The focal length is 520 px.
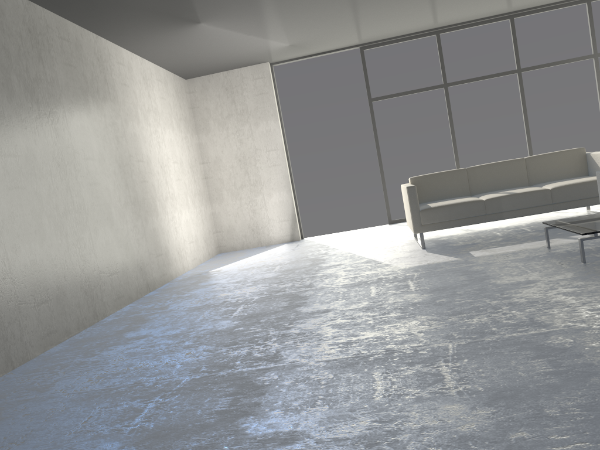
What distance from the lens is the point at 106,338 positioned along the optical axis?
3.48 meters

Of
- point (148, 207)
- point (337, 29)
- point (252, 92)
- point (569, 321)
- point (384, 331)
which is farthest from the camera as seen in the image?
point (252, 92)

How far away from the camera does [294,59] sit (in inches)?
283

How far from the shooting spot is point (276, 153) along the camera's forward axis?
23.8 ft

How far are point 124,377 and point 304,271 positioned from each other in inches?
92.2

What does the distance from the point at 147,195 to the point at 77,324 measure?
1900 millimetres

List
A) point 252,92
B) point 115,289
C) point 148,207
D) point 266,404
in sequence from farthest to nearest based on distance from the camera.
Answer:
point 252,92 → point 148,207 → point 115,289 → point 266,404

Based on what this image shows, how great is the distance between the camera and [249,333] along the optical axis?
2.98m

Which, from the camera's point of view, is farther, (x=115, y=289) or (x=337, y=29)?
(x=337, y=29)

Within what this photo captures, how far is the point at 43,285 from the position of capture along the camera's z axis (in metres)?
3.52

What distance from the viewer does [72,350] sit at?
132 inches

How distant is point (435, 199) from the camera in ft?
17.4

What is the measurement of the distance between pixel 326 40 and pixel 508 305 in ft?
15.8

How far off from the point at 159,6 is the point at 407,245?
317cm

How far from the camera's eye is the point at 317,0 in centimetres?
502

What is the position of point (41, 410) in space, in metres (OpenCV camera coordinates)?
(-1.16, 0.83, 2.33)

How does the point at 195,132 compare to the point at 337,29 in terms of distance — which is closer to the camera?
the point at 337,29

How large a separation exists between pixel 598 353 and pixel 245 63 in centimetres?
601

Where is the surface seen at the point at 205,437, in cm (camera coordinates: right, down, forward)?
(-32, 73, 178)

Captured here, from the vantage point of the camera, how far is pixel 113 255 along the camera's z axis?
14.8 ft

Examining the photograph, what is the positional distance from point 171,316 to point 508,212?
9.96ft

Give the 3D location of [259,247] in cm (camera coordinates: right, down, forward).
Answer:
(-58, 32, 736)

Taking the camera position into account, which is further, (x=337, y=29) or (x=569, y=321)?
(x=337, y=29)
